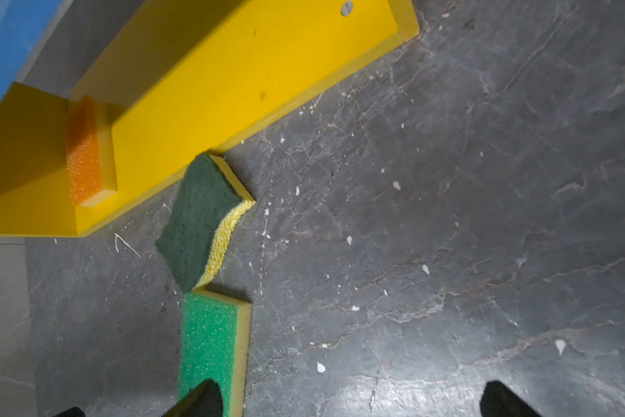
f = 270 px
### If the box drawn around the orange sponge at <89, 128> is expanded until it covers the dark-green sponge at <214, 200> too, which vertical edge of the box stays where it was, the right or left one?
Left

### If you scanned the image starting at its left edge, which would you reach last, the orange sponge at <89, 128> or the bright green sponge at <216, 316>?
The bright green sponge

